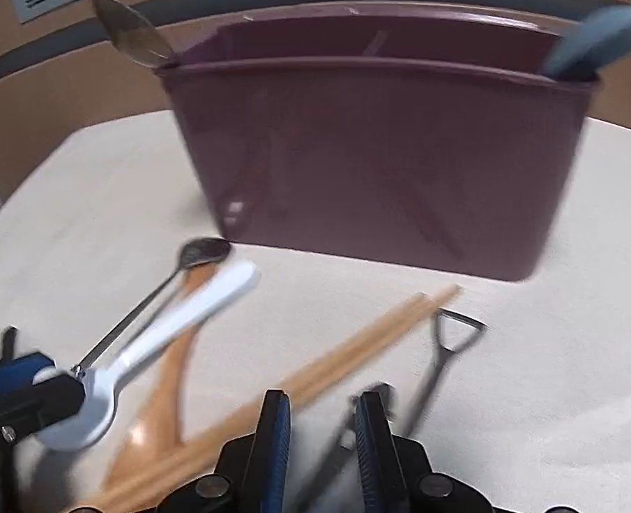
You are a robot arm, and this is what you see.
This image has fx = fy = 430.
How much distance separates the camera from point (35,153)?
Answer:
approx. 463 millimetres
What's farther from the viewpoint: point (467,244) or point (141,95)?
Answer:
point (141,95)
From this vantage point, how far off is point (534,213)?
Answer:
approx. 164 millimetres
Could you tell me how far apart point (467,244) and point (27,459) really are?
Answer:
approx. 227 millimetres
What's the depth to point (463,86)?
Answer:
approx. 135 millimetres
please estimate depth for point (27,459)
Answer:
approx. 148 millimetres
